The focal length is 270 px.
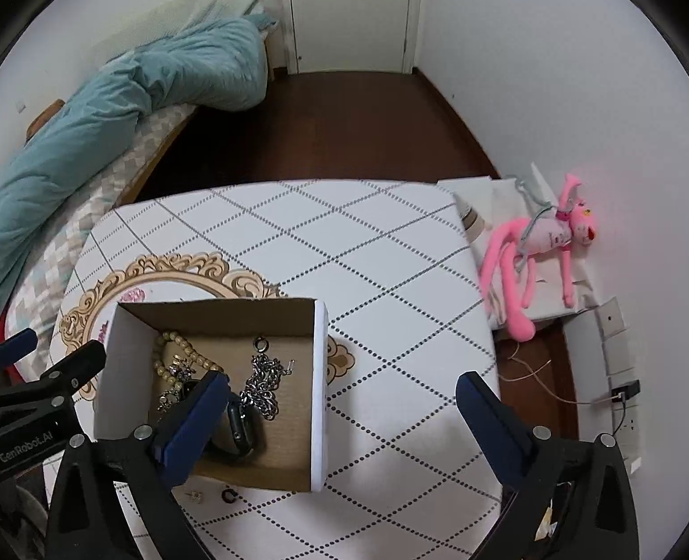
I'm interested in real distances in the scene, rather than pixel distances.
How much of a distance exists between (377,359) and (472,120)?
1.294 metres

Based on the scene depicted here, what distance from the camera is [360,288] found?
0.259m

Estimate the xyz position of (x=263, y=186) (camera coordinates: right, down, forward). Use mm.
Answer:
(-104, -121, 331)

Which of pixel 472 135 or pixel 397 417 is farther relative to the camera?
pixel 472 135

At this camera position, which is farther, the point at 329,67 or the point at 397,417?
the point at 329,67

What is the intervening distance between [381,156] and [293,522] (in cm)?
116.1

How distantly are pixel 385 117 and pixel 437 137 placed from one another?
0.953 feet

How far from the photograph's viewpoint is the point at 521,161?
0.734 meters

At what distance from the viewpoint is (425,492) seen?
0.168m

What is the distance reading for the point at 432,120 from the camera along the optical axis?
1244mm

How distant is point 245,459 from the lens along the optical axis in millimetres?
180

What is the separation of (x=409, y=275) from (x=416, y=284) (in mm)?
11

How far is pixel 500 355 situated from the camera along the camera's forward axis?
0.652 metres

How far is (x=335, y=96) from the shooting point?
137.9 cm

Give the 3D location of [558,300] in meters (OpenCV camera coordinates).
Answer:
(0.521, 0.043, 0.520)

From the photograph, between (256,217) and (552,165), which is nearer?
(256,217)

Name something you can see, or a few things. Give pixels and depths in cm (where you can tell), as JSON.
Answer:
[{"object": "small dark ring", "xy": [261, 344]}, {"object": "dark watch", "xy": [239, 431], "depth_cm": 16.6}, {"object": "pink plush toy", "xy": [544, 246], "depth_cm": 53.9}, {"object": "silver chain", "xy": [261, 384]}, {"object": "small pale earring", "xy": [194, 496], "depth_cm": 15.9}]

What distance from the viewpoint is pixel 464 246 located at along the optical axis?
28.4 centimetres
